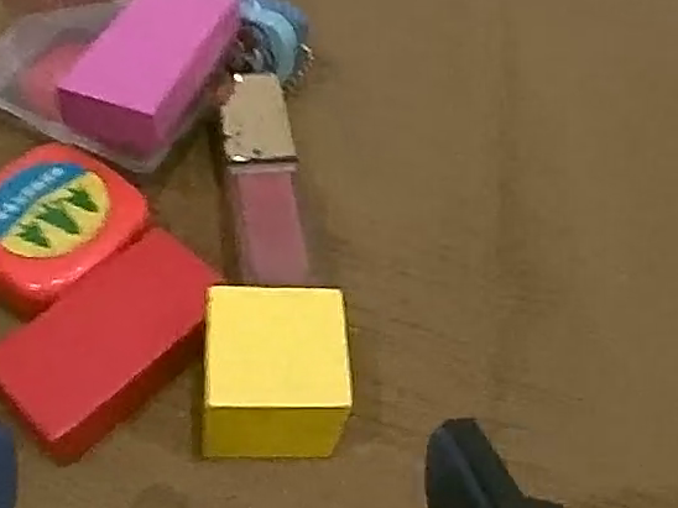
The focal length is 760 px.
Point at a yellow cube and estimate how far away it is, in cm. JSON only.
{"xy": [275, 370], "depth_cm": 17.6}
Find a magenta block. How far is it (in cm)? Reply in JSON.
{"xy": [152, 64], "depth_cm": 22.2}
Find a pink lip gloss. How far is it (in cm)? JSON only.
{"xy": [266, 190], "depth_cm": 22.3}
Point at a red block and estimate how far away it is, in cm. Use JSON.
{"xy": [100, 342], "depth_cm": 19.1}
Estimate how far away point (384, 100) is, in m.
0.268
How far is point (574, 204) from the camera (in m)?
0.239
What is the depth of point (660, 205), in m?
0.238
